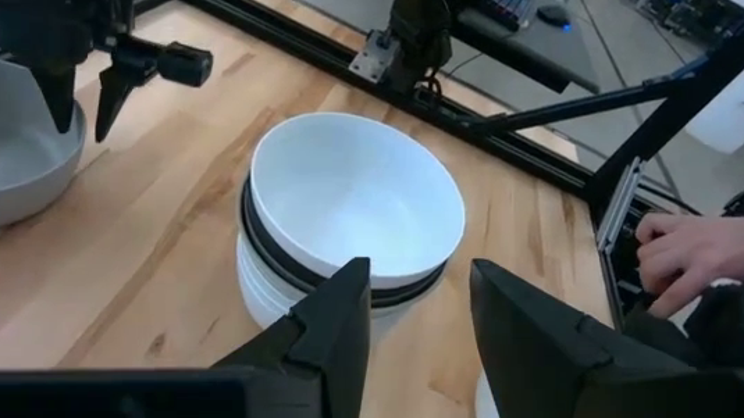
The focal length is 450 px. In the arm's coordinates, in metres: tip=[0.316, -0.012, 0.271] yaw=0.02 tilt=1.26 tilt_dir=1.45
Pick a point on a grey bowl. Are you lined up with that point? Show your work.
Grey bowl: at (4, 159)
Spot straight below the gripper: below the image
Gap right in the image ≈ -0.250 m
Gap up in the image ≈ 0.242 m
Image right, in the arm's axes = (cos(yaw), sin(yaw)) = (cos(0.02), sin(0.02)) = (1.000, 0.020)
Image up, in the arm's axes = (-sin(yaw), cos(yaw)) = (-0.020, 1.000)
Move = gap right * image right + gap up * image up = -0.250 * (1.000, 0.020) + 0.242 * (-0.020, 1.000) = (-0.255, 0.237) m
New position = tip + move = (0.316, -0.012) + (-0.255, 0.237) = (0.061, 0.225) m
Distance to move = sqrt((-0.255)^2 + 0.237^2) = 0.348 m
Lined up (within 0.02 m)? 0.348 >= 0.02, so no
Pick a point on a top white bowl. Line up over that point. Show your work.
Top white bowl: at (356, 195)
Spot straight below the gripper: below the image
Gap right in the image ≈ 0.036 m
Gap up in the image ≈ 0.227 m
Image right, in the arm's axes = (cos(yaw), sin(yaw)) = (cos(0.02), sin(0.02)) = (1.000, 0.020)
Image up, in the arm's axes = (-sin(yaw), cos(yaw)) = (-0.020, 1.000)
Move = gap right * image right + gap up * image up = 0.036 * (1.000, 0.020) + 0.227 * (-0.020, 1.000) = (0.031, 0.228) m
New position = tip + move = (0.316, -0.012) + (0.031, 0.228) = (0.347, 0.216) m
Distance to move = sqrt(0.031^2 + 0.228^2) = 0.230 m
Already lined up (within 0.02 m)? 0.230 >= 0.02, so no
